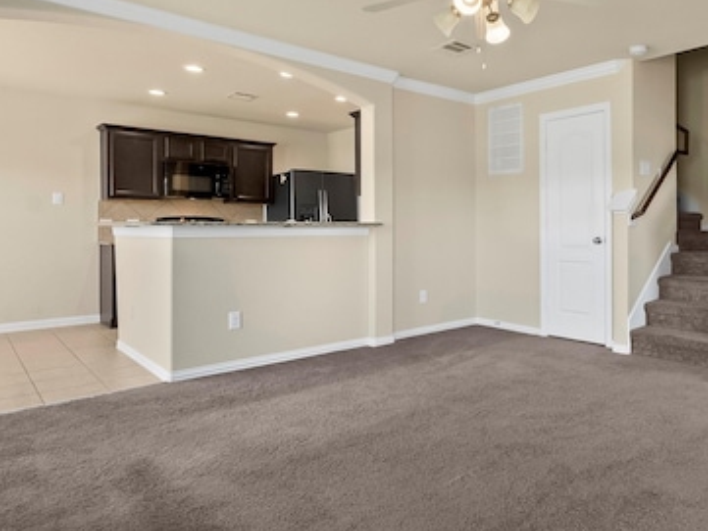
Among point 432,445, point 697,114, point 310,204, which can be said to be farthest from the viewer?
point 310,204

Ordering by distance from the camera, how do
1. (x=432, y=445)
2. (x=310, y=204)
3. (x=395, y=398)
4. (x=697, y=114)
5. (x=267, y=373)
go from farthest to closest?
(x=310, y=204) → (x=697, y=114) → (x=267, y=373) → (x=395, y=398) → (x=432, y=445)

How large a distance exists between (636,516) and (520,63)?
12.4 feet

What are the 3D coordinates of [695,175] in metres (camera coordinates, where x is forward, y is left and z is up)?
(5.26, -3.79, 1.00)

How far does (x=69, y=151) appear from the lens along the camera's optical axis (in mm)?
6740

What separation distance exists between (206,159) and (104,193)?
3.88ft

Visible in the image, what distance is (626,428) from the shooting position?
104 inches

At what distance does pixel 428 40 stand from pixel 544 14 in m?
0.93

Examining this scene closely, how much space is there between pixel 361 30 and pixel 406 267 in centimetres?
226

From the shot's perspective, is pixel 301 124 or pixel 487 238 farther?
pixel 301 124

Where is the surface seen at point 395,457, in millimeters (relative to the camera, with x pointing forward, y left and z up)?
(2561, -216, -896)

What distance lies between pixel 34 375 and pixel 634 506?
4248mm

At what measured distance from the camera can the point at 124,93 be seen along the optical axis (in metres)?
6.35

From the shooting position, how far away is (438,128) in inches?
211

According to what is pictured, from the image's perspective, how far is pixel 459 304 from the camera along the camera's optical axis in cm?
563

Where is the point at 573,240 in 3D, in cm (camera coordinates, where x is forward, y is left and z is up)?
(472, -208, 24)

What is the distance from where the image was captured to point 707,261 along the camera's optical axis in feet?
14.2

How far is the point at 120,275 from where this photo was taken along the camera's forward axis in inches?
209

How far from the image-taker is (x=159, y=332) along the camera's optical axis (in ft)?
14.2

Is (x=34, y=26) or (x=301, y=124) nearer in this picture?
(x=34, y=26)

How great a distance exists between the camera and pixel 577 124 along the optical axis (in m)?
4.63

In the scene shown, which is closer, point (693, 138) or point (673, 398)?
point (673, 398)

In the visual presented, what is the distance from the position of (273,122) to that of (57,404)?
4874mm
